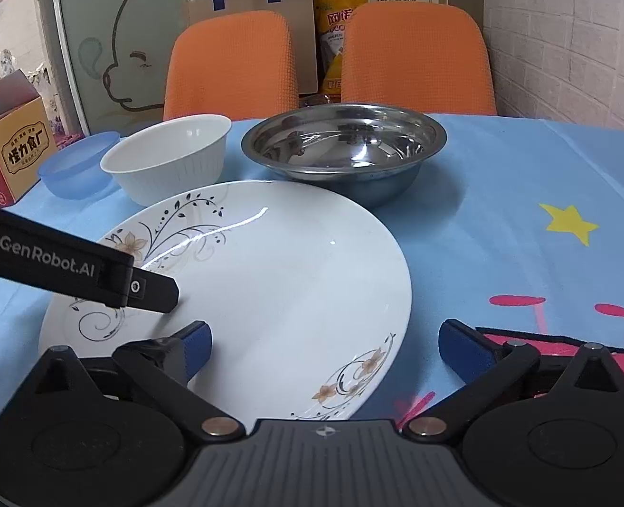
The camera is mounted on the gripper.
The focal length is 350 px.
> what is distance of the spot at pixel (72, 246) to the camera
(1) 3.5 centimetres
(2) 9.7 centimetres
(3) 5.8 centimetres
2
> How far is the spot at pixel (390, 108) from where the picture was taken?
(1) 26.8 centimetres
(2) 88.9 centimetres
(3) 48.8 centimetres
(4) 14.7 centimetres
1
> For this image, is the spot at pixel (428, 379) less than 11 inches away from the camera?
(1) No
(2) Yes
2
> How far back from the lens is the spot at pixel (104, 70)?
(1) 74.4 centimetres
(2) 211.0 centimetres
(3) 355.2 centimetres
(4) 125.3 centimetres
4
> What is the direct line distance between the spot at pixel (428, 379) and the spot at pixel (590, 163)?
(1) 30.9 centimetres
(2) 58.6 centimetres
1
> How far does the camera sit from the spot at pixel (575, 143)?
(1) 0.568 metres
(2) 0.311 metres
2
